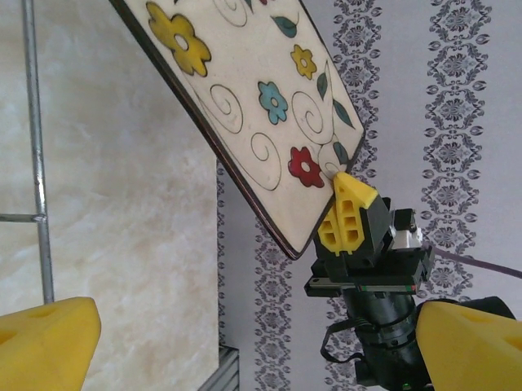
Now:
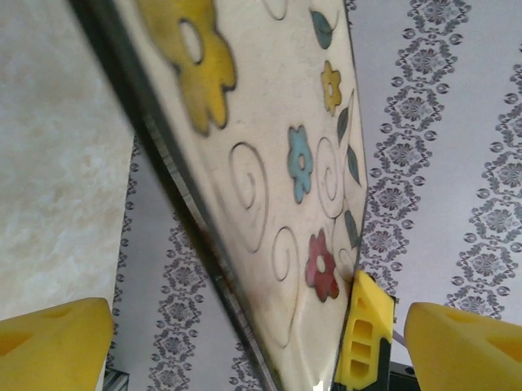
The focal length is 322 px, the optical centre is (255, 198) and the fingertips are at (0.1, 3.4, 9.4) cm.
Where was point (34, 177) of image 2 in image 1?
[154, 171]
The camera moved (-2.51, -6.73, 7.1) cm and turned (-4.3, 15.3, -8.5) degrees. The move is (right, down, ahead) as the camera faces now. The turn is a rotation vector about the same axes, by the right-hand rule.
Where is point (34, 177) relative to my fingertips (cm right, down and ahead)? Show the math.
In image 1: (154, 171)
Lens distortion: small
With the camera's turn undone = (154, 171) rotated by (4.3, -15.3, 8.5) degrees = (55, 117)
Parallax in y = 117 - 177 = -60 px
Pixels from centre = 117 - 198 = -81 px
Depth = (focal length * move down - pixels from centre * move ahead) / parallax = (322 * (-6.73) - (-81) * 7.1) / (-60) = (-2167.06 - (-575.1)) / (-60) = -1591.96 / (-60) = 26.5 cm
Right of the camera ~ -18.5 cm
Down from the camera ~ -1.8 cm
From the fingertips = (right, down, depth) - fingertips = (-18.5, -1.8, 26.5) - (0.1, 3.4, 9.4) = (-18.6, -5.2, 17.1) cm
Would the fingertips close on that exact spot? no
